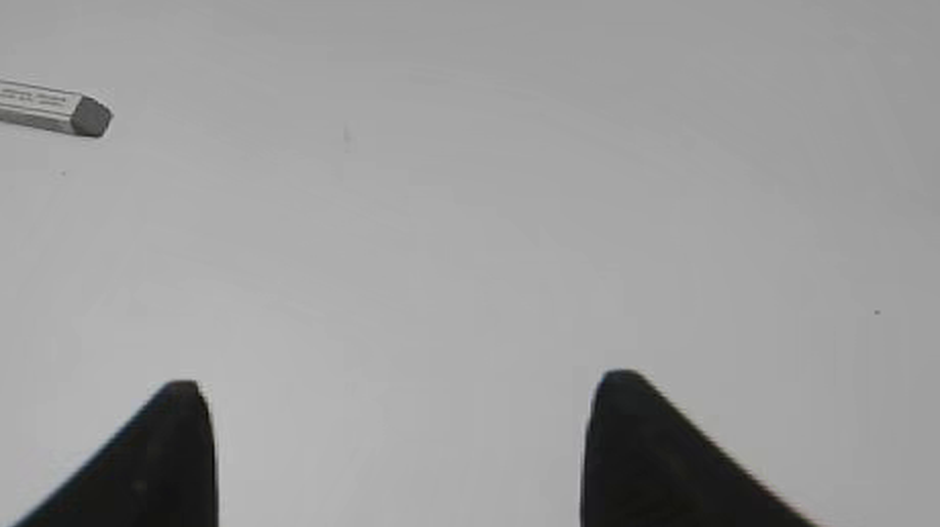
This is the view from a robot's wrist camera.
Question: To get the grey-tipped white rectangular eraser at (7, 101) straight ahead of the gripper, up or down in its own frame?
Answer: Down.

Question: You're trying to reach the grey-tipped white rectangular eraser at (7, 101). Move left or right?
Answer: Left.

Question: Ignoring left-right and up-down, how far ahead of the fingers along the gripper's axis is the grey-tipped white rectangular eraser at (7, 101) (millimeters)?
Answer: ~334 millimeters.

